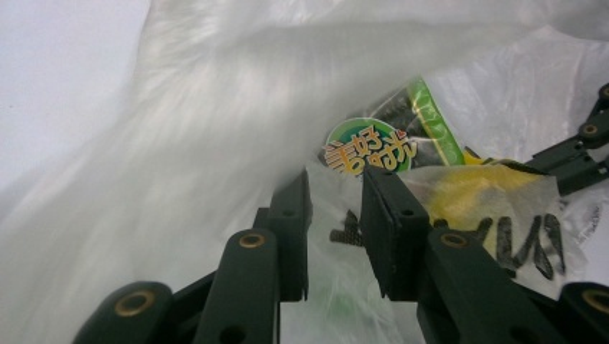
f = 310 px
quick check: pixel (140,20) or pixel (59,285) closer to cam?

pixel (59,285)

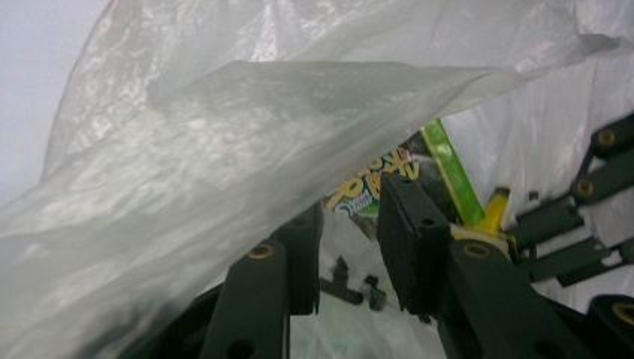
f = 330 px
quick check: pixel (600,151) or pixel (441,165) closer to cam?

pixel (600,151)

